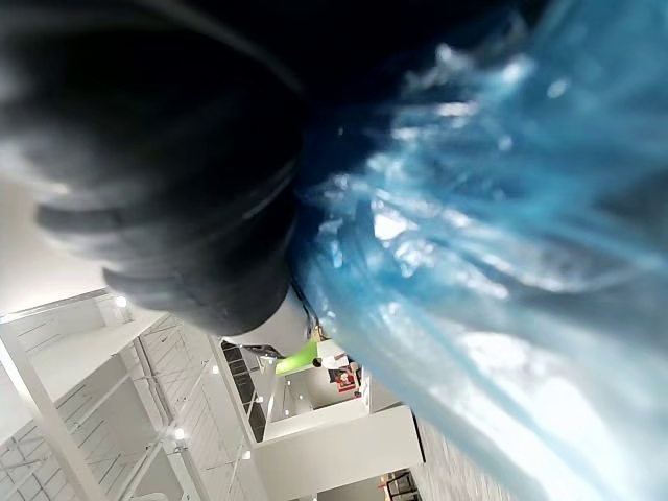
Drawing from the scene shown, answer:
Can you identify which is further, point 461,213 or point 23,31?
point 461,213

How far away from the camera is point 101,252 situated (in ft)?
0.22

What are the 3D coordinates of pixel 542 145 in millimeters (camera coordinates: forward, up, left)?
(90, 34, -62)

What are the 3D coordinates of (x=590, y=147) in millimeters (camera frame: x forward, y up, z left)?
(83, 31, -71)

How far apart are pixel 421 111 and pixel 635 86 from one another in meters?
0.06

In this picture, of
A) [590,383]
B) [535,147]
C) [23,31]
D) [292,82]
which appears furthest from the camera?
[590,383]

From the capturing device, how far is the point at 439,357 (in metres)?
0.11

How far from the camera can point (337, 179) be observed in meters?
0.07

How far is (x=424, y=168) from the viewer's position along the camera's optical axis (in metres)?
0.07

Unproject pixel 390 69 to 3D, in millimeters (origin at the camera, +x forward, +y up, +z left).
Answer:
(63, 39, -13)

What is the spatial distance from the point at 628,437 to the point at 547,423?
2.7 centimetres

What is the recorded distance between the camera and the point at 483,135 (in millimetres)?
99

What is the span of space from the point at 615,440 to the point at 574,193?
0.10 metres

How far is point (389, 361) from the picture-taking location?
0.11m

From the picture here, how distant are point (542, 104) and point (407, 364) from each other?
8.8cm

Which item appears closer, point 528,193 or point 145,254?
point 145,254

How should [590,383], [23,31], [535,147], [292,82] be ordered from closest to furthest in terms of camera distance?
[23,31], [292,82], [535,147], [590,383]

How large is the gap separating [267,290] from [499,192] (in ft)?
0.25

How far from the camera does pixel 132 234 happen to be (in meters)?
0.06

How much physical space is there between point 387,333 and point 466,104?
8.2 centimetres

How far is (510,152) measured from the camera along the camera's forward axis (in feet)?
0.31

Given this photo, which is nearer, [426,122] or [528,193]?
[426,122]

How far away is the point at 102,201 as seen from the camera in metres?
0.06
